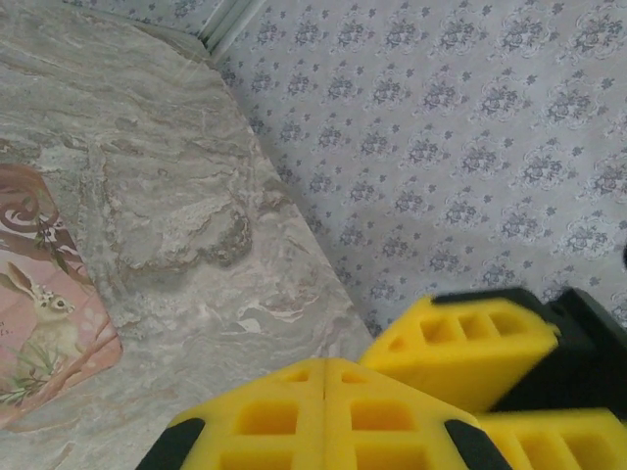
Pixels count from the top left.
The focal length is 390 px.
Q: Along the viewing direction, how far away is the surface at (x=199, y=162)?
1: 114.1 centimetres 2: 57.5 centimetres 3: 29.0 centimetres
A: 2: 57.5 centimetres
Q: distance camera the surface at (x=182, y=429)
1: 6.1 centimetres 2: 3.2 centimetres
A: 1: 6.1 centimetres
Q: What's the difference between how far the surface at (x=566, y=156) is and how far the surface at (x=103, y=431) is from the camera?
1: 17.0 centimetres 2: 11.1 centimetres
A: 1: 17.0 centimetres
